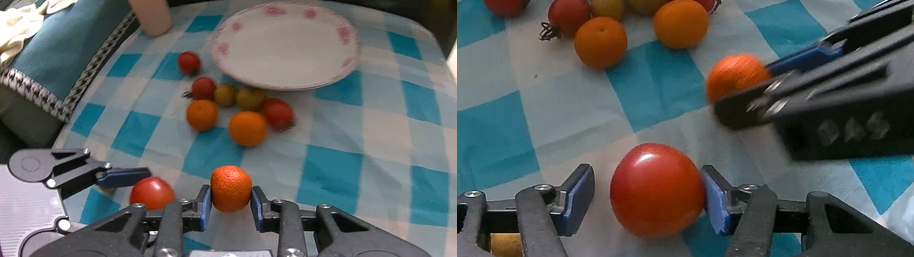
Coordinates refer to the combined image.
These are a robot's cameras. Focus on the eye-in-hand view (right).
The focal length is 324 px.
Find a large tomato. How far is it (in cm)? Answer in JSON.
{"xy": [656, 190], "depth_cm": 12.1}
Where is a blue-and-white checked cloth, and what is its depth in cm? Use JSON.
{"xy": [485, 135], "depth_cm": 17.8}
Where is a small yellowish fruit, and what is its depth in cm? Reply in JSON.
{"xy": [504, 245], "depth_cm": 12.7}
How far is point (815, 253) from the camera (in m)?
0.061
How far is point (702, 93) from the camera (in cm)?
19.5
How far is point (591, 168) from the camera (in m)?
0.138
